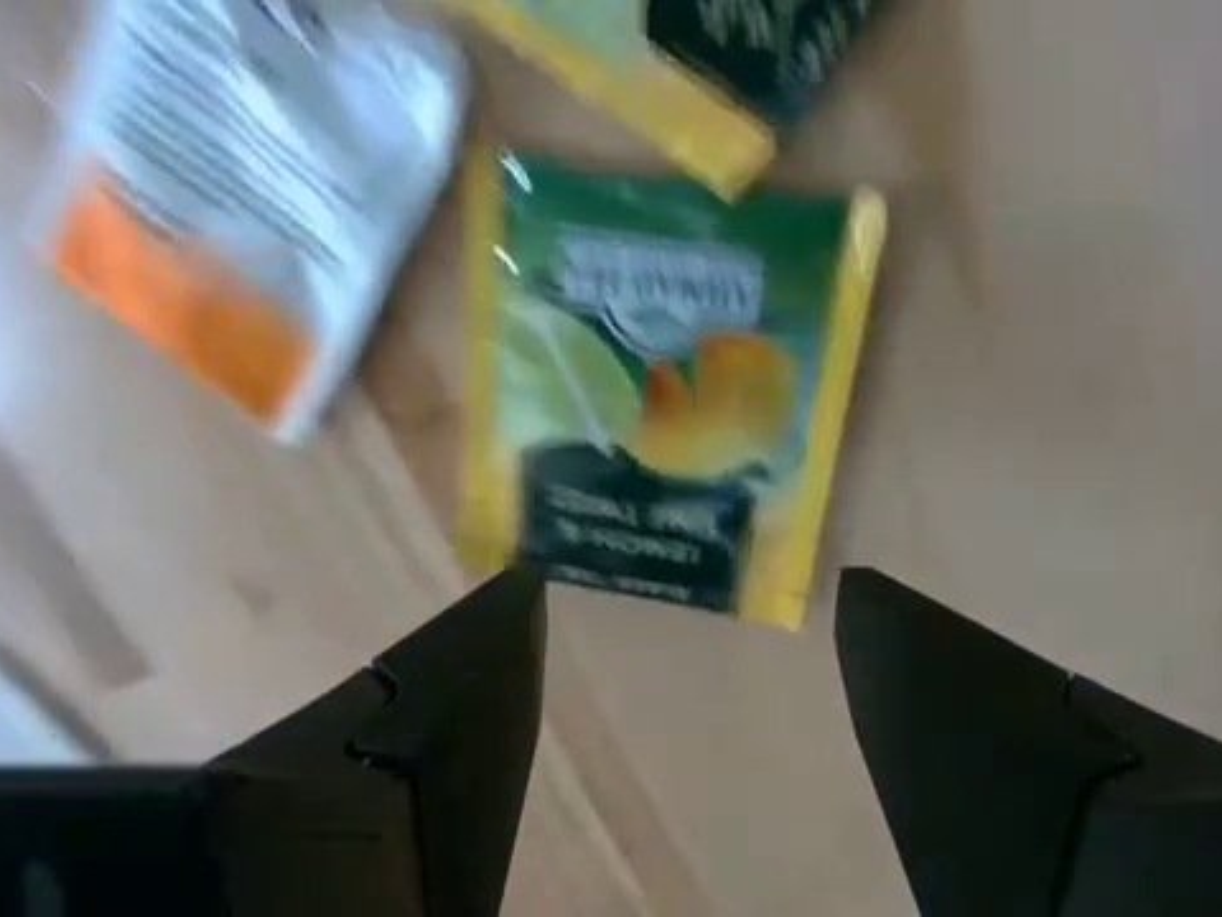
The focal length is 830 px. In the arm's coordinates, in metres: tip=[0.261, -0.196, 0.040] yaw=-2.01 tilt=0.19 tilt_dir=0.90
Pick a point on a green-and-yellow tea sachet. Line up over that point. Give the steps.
Green-and-yellow tea sachet: at (668, 306)
Where the gripper would land: (729, 510)
Gap right in the picture ≈ -0.011 m
Gap up in the picture ≈ 0.035 m
Picture right, in the arm's axes = (cos(yaw), sin(yaw)) = (cos(-2.01), sin(-2.01)) = (-0.425, -0.905)
Picture up, in the arm's axes = (-sin(yaw), cos(yaw)) = (0.905, -0.425)
Move = gap right × picture right + gap up × picture up = -0.011 × (-0.425, -0.905) + 0.035 × (0.905, -0.425) = (0.036, -0.005) m
New position = tip + move = (0.261, -0.196) + (0.036, -0.005) = (0.297, -0.201) m
Length of the move = √(0.036² + (-0.005)²) = 0.036 m
Lined up before the move (within 0.02 m)? 0.036 ≥ 0.02, so no
